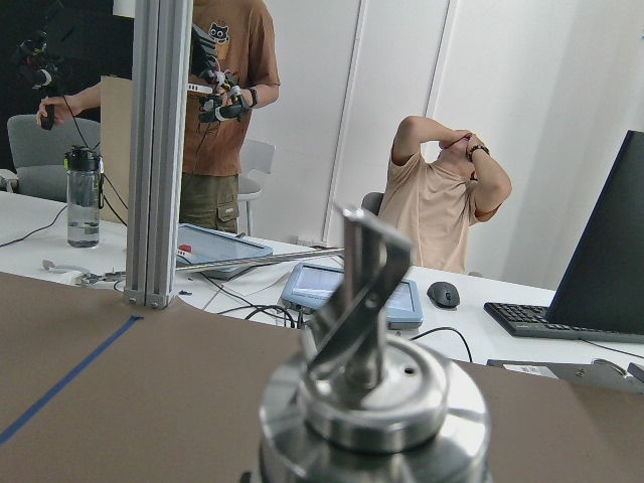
1. Would the surface at (83, 227) be farther from the viewpoint than the surface at (111, 348)?
[a] Yes
[b] No
[a] Yes
2. Would the surface at (397, 100) be farther from the viewpoint than the surface at (397, 358)?
[a] No
[b] Yes
[b] Yes
3. Would the surface at (26, 451) be farther from the viewpoint than the surface at (255, 379)?
[a] Yes
[b] No
[b] No
4. Estimate how far from the lens the surface at (17, 376) is.
[a] 0.233 m
[b] 0.339 m
[c] 0.493 m
[d] 0.160 m
[c] 0.493 m
5. How far is the surface at (255, 379) away from the surface at (26, 451)?
[a] 0.232 m
[b] 0.106 m
[a] 0.232 m
